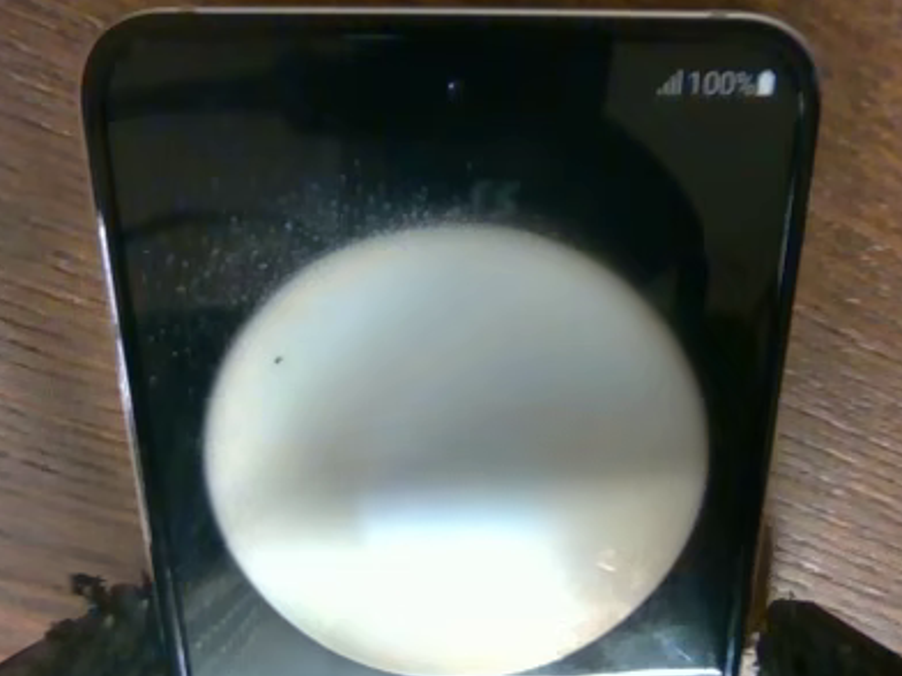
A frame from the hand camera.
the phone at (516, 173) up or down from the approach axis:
up
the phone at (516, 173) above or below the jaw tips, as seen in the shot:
above
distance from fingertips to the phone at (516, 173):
57 mm
